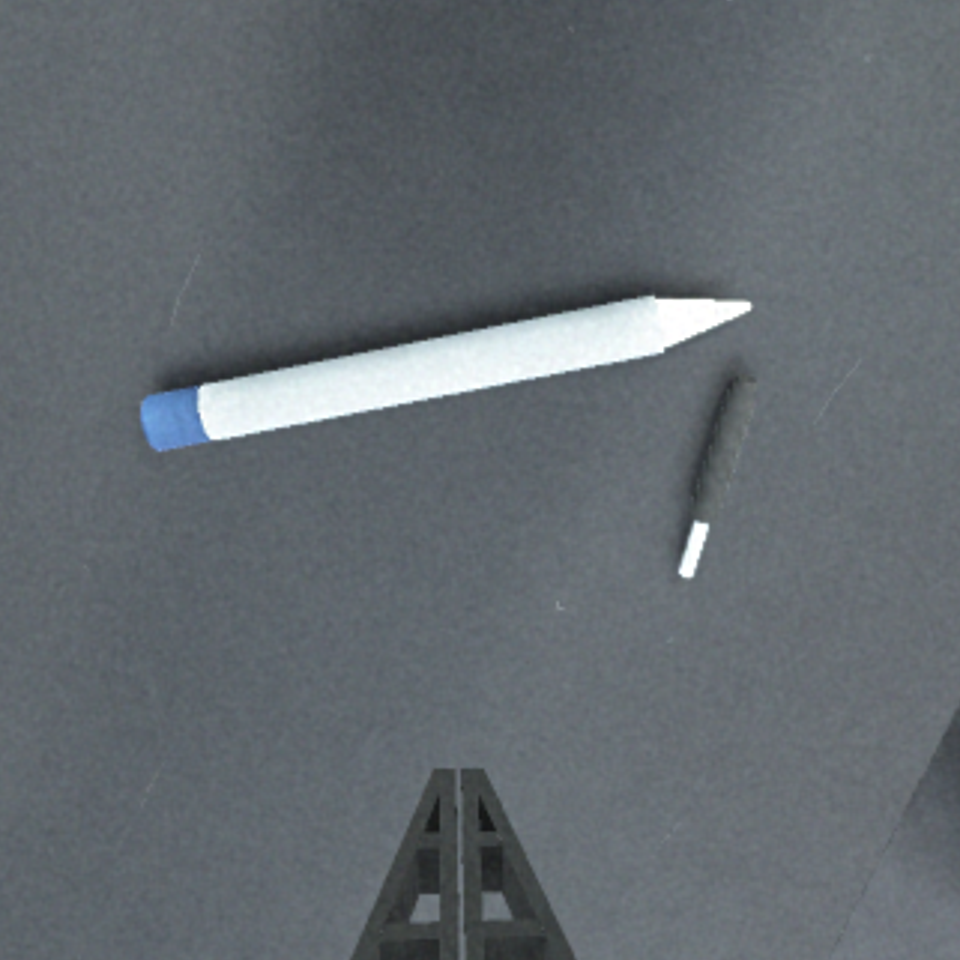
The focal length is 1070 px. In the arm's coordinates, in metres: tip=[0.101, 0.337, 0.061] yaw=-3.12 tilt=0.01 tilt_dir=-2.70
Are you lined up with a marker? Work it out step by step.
Marker: at (426, 369)
Going straight down, the gripper lands at: (446, 383)
Error right in the image ≈ -0.004 m
Error up in the image ≈ 0.004 m
Image right, in the arm's axes = (cos(yaw), sin(yaw)) = (cos(-3.12), sin(-3.12)) = (-1.000, -0.022)
Image up, in the arm's axes = (-sin(yaw), cos(yaw)) = (0.022, -1.000)
Move = error right × image right + error up × image up = -0.004 × (-1.000, -0.022) + 0.004 × (0.022, -1.000) = (0.004, -0.004) m
New position = tip + move = (0.101, 0.337) + (0.004, -0.004) = (0.105, 0.333) m
Distance to move = √(0.004² + (-0.004)²) = 0.006 m
Lined up (within 0.02 m)? 0.006 < 0.02, so yes
